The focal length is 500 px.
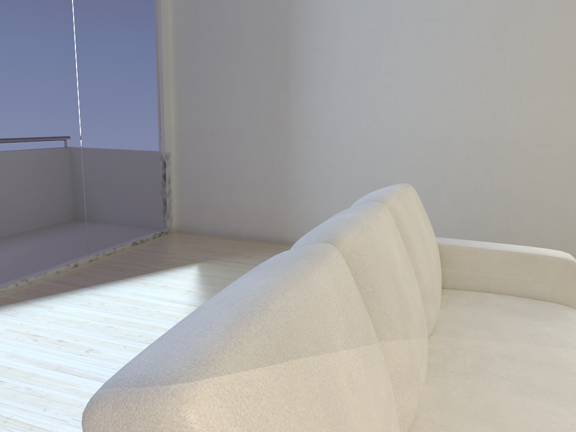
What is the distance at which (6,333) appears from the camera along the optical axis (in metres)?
2.54

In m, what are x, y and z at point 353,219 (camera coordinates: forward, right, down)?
(1.26, 0.17, 0.01)

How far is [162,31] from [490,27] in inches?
107

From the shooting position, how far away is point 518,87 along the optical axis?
361 cm

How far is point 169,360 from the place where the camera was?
566 millimetres

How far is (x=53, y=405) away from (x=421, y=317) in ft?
4.76

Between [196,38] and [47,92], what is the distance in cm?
155

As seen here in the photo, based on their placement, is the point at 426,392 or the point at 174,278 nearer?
the point at 426,392

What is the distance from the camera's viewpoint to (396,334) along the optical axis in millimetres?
1160

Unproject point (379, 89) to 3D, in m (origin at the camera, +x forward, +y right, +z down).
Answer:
(3.96, 0.73, -1.00)

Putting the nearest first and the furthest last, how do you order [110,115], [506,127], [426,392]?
[426,392]
[506,127]
[110,115]

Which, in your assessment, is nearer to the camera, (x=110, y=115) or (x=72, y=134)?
(x=72, y=134)

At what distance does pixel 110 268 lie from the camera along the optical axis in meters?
3.65

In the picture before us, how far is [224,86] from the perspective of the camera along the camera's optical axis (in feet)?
14.5

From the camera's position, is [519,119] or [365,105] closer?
[519,119]

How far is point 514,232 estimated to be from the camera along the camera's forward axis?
149 inches

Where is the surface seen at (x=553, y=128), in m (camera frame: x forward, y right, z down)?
(3.58, 1.90, -0.63)

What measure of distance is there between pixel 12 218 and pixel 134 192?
1214 mm

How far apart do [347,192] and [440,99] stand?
40.6 inches

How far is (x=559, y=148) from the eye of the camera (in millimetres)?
3587

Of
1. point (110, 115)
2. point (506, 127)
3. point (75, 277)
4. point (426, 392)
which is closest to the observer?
point (426, 392)

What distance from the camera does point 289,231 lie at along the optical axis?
4447 mm

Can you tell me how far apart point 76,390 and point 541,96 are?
347 centimetres
